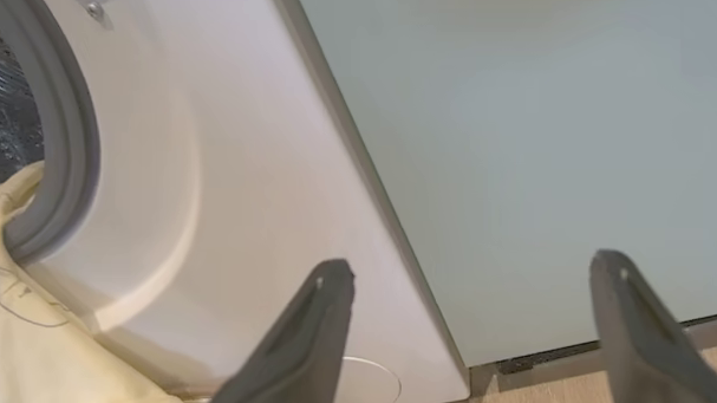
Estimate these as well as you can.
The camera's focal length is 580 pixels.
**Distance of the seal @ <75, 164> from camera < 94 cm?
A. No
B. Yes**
B

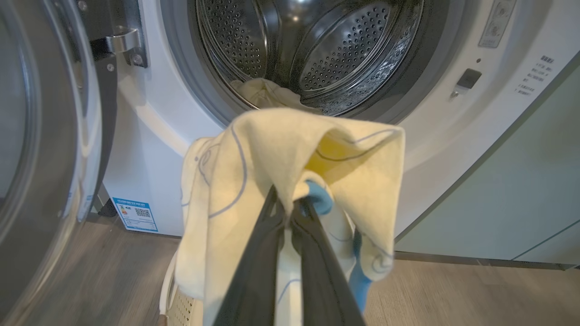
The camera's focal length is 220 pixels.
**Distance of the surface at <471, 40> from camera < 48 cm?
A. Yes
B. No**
A

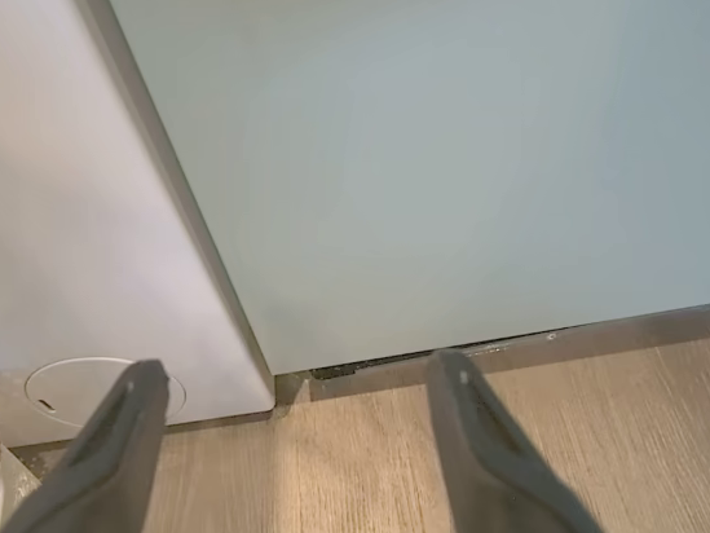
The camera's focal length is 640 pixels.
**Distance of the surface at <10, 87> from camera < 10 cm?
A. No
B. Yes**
A

